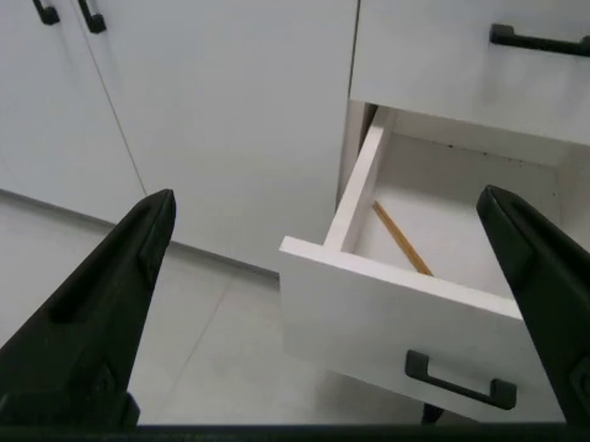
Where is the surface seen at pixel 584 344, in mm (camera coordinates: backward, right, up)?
(-82, 60, -26)

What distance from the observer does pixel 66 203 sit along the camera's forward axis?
0.91 metres

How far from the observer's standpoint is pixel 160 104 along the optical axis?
0.61 m

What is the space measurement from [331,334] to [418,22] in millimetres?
343

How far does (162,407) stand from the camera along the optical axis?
29.47 inches

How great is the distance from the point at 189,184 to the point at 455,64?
1.552 feet

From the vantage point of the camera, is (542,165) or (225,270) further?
(225,270)

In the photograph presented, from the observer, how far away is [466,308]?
1.057ft

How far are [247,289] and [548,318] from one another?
826 millimetres

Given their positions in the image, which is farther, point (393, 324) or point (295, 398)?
point (295, 398)

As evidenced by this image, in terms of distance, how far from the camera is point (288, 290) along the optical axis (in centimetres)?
39.5

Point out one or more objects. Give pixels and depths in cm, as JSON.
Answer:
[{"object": "drawer", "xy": [402, 295], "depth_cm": 33.9}, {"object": "chopsticks", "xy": [402, 240], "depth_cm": 57.3}]

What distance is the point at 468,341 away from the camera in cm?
35.4

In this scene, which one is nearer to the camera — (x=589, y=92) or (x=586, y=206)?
(x=589, y=92)

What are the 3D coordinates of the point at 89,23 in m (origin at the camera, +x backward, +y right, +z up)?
(-0.531, -0.270, 0.259)

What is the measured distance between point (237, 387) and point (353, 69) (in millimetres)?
605

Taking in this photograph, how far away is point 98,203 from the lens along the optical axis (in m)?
0.87

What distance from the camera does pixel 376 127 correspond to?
20.80 inches
